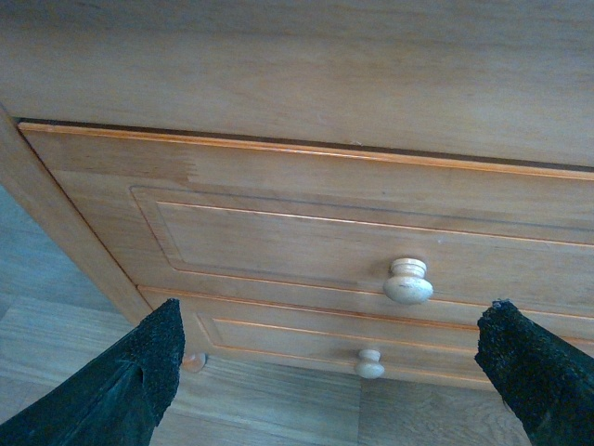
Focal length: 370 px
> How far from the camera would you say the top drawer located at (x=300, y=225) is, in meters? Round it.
0.18 m
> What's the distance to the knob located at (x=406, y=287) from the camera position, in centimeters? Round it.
18 cm
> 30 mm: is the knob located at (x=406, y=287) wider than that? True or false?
False
